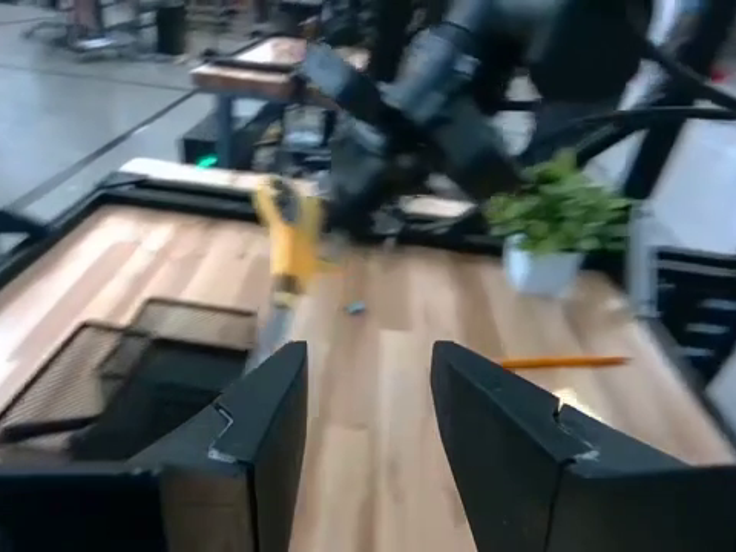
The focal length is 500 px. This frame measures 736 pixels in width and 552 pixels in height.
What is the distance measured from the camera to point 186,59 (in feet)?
17.39

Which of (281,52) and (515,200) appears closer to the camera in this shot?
(515,200)

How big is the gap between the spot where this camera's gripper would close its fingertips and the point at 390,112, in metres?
0.23

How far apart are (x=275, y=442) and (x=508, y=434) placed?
0.113ft

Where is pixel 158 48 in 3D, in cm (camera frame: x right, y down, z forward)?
(-227.6, -247.5, 523.6)

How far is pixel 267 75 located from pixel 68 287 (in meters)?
1.31

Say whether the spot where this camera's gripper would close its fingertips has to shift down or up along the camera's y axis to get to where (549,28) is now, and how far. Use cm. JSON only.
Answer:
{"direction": "up", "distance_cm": 16.1}

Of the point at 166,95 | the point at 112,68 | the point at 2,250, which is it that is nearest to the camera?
the point at 2,250

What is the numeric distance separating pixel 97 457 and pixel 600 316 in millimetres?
566

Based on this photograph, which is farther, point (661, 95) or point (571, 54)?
point (661, 95)

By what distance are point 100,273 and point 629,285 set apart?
65.8 cm

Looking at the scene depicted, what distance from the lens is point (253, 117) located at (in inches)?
79.78

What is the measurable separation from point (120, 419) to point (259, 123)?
2.07 metres

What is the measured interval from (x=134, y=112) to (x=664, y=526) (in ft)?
14.21

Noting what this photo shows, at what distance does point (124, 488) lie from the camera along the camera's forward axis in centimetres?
3.3

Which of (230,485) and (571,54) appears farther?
(571,54)

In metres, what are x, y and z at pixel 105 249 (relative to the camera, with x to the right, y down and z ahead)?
(-0.329, -0.034, 0.598)

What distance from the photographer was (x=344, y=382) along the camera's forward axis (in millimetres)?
463

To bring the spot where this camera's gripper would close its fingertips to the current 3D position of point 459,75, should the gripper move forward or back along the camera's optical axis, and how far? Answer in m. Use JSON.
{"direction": "forward", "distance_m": 0.183}

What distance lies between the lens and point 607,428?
7.1 centimetres

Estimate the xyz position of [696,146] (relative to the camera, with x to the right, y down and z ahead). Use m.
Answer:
(2.844, -1.123, 4.478)

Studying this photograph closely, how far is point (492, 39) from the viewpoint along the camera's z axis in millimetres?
308

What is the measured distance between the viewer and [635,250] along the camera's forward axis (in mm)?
664

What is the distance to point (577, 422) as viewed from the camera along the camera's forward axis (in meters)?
0.07

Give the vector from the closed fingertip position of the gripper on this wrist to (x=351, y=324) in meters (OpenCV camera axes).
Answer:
(-0.021, 0.033, 0.432)

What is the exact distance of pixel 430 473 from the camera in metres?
0.39

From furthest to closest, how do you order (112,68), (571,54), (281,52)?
(112,68)
(281,52)
(571,54)
